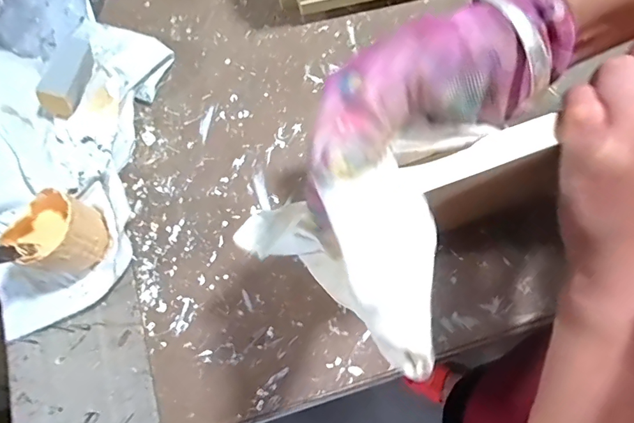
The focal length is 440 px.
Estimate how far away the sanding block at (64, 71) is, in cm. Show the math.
Edges: (85, 38), (49, 113)
True span ≈ 7.6 cm
Span in the image = √((85 - 49)² + (113 - 38)²) = 83 px
Depth = focal length × true span / span in the image = 440 × 7.6 / 83 = 40.3 cm
